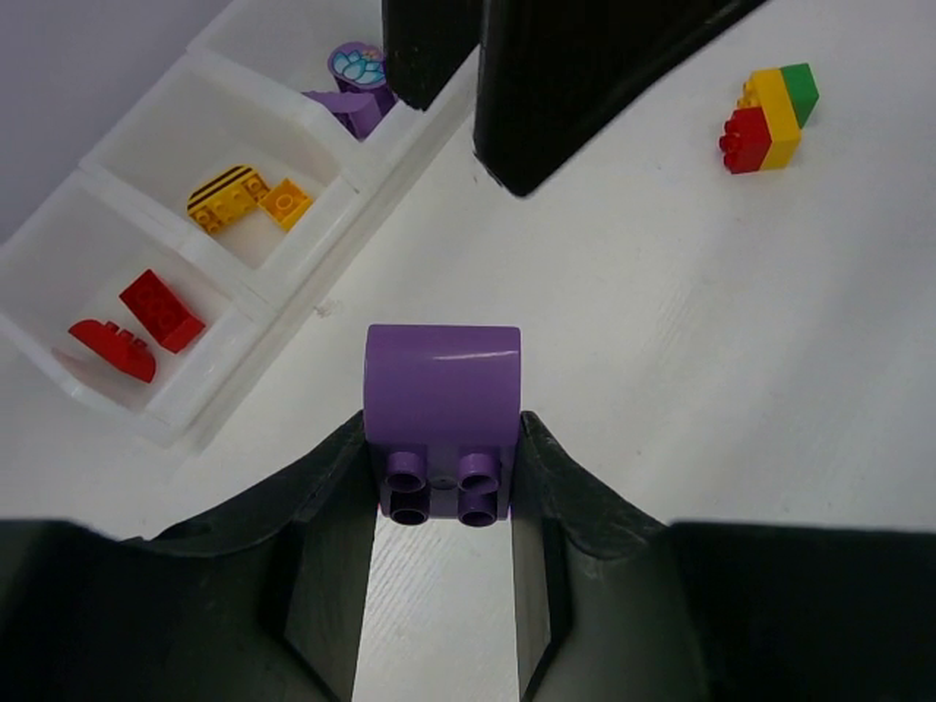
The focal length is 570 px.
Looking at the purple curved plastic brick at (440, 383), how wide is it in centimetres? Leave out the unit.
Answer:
3.0
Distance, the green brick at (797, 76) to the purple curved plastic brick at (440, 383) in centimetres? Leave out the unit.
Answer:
42.3
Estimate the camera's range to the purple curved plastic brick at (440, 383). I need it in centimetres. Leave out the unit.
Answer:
11.0
